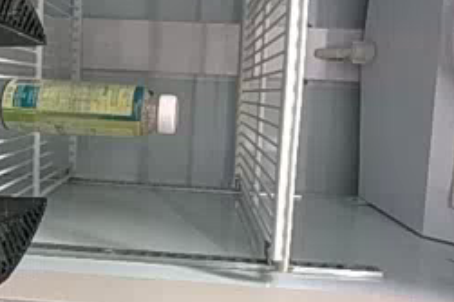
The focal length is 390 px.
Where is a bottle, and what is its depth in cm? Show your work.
Pixel: (67, 107)
Edges: (0, 103), (177, 115)
Apparent span = √((177 - 0)² + (115 - 103)²) = 177 px
Actual span ≈ 17.8 cm
Distance from the camera = focal length × actual span / apparent span = 390 × 17.8 / 177 = 39.2 cm
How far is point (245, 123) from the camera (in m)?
0.62
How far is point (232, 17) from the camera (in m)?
0.66
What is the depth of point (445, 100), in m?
0.44
